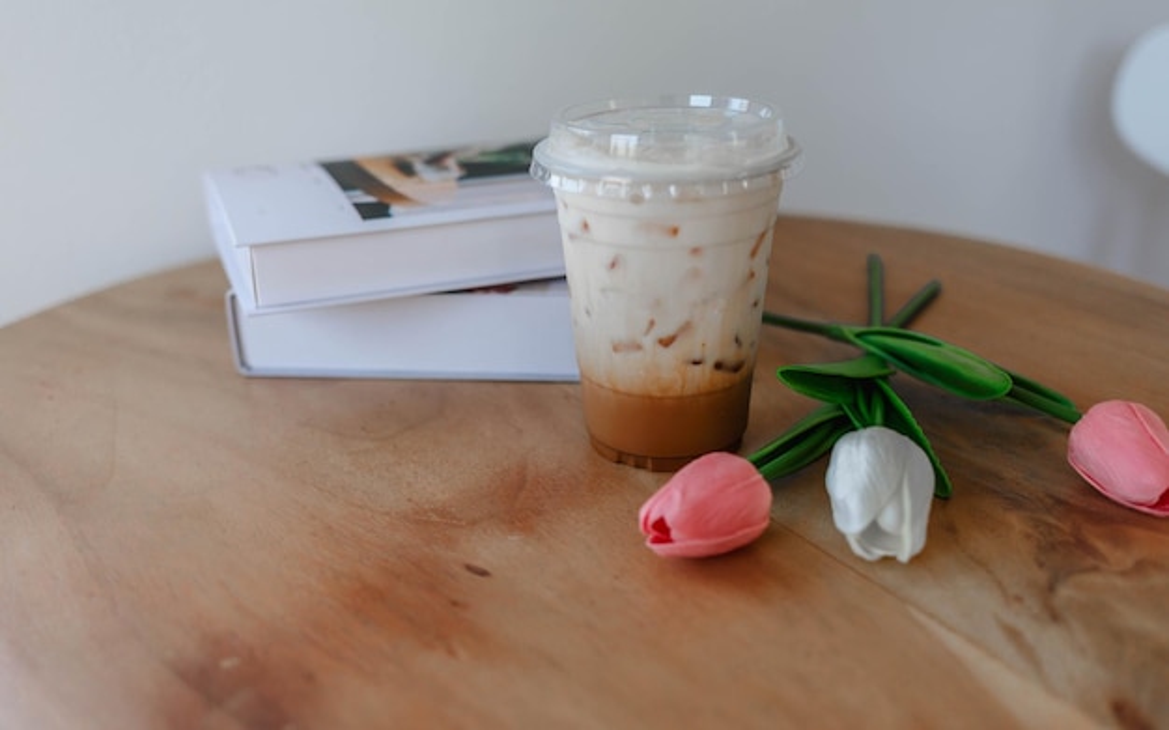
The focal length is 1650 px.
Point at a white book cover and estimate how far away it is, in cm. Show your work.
Pixel: (383, 224)
Opposite edges: (215, 236), (555, 217)
Apparent size = sqrt((555 - 215)^2 + (236 - 217)^2) = 341 px
True size ≈ 14.4 cm
Distance from the camera = focal length * true size / apparent size = 1650 * 14.4 / 341 = 69.7 cm
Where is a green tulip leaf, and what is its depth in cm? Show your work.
Pixel: (934, 361)
Opposite edges: (846, 331), (1009, 389)
Apparent size = sqrt((1009 - 846)^2 + (389 - 331)^2) = 173 px
True size ≈ 6.7 cm
Distance from the camera = focal length * true size / apparent size = 1650 * 6.7 / 173 = 63.9 cm
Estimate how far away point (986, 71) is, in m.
1.02
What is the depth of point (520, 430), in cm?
67.4
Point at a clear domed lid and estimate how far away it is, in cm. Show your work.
Pixel: (665, 144)
Opposite edges: (535, 152), (792, 140)
Apparent size = sqrt((792 - 535)^2 + (152 - 140)^2) = 257 px
True size ≈ 9.3 cm
Distance from the camera = focal length * true size / apparent size = 1650 * 9.3 / 257 = 59.7 cm
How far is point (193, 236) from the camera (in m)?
0.86
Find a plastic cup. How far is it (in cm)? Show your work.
Pixel: (667, 264)
Opposite edges: (663, 469), (667, 99)
Apparent size = sqrt((667 - 663)^2 + (469 - 99)^2) = 370 px
True size ≈ 13.6 cm
Distance from the camera = focal length * true size / apparent size = 1650 * 13.6 / 370 = 60.6 cm
